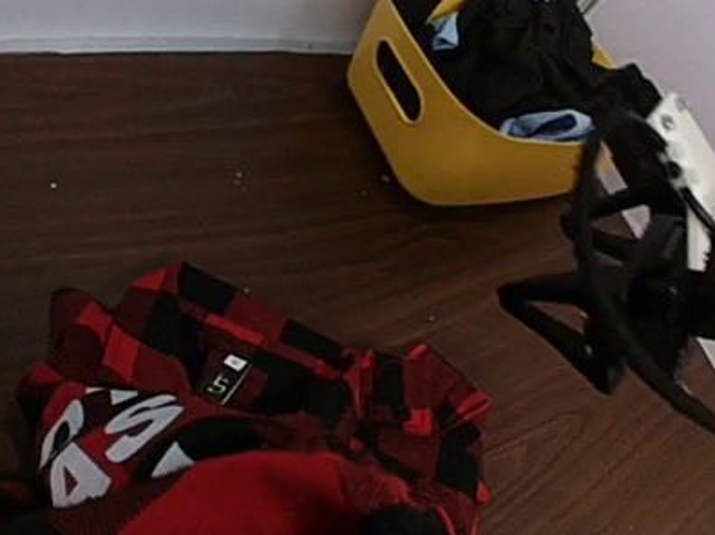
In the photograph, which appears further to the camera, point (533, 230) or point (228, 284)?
point (533, 230)

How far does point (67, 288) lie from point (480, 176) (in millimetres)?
324

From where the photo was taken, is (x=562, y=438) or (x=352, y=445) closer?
(x=352, y=445)

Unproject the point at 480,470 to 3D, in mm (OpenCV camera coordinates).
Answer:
(76, 129, 365)

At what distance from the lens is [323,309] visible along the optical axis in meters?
0.434

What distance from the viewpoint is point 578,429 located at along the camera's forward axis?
47.8cm

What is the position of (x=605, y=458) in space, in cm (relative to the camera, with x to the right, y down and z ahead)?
(20.9, 16.7, 47.4)

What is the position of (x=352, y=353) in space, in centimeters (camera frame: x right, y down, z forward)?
(-0.4, 5.6, 39.6)

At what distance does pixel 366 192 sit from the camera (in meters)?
0.514

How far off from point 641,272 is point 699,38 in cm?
53.9

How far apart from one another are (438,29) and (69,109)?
0.342 meters

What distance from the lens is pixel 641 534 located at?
0.446 metres

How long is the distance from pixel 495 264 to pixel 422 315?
0.347 feet

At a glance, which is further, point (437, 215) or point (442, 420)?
point (437, 215)

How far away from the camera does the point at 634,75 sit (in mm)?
228

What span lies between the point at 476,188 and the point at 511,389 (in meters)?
0.170

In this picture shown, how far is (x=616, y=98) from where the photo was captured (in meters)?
0.232

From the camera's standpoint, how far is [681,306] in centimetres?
25.3

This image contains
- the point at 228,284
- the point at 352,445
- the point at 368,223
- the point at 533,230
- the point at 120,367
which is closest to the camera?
the point at 120,367

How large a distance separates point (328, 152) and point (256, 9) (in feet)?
0.527

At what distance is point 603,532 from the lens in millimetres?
432

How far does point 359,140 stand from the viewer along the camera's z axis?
0.545m

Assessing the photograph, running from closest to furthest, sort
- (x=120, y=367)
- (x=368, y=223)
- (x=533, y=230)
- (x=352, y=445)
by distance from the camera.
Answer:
(x=120, y=367) < (x=352, y=445) < (x=368, y=223) < (x=533, y=230)
